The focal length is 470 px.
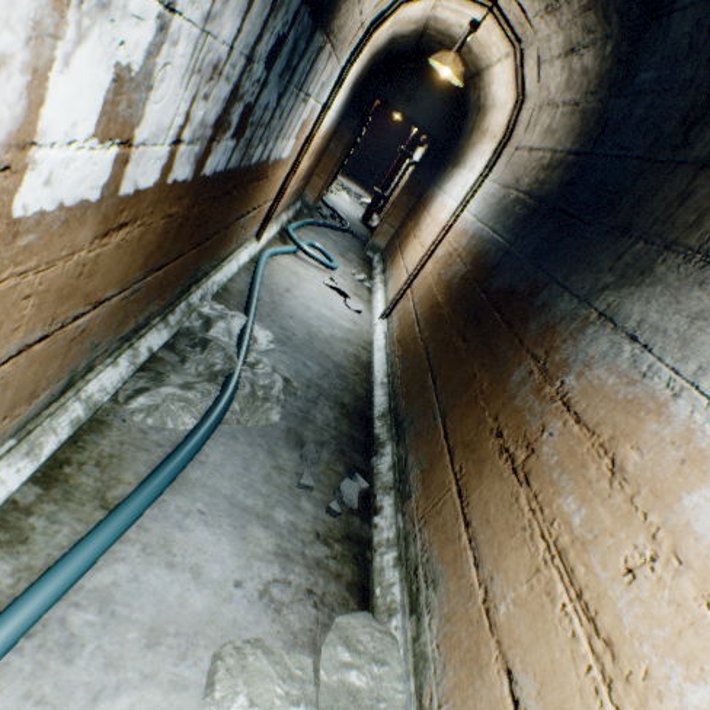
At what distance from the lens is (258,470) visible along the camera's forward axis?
2441 millimetres

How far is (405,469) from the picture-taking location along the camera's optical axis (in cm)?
281

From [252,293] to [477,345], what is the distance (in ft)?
6.85

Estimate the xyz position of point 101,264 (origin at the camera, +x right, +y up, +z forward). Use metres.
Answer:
(-0.83, 0.29, 1.56)

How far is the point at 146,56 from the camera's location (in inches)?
45.4

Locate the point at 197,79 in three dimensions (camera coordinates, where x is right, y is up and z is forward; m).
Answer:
(-0.49, 0.85, 1.50)

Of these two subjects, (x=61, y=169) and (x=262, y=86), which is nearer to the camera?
(x=61, y=169)

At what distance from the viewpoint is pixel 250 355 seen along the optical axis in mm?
3282

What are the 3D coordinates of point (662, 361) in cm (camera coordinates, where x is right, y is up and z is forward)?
(101, -3, 151)

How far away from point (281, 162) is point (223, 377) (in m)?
2.12

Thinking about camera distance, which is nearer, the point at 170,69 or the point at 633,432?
the point at 170,69

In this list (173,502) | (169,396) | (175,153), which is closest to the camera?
(175,153)

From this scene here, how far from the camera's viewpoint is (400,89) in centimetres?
760

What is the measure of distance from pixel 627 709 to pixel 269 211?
4.80 meters

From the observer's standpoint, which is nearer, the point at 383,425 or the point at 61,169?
the point at 61,169

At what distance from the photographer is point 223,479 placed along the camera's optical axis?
2.26 meters

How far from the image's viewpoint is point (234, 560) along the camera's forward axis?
1.92 m

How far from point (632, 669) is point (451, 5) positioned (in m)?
5.53

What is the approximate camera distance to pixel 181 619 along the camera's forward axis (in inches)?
63.4

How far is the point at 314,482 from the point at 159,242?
1474mm

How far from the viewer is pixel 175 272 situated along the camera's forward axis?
2583mm

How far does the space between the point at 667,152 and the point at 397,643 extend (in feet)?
8.01

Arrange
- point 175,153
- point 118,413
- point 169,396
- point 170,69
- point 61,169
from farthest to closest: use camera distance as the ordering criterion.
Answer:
point 169,396, point 118,413, point 175,153, point 170,69, point 61,169
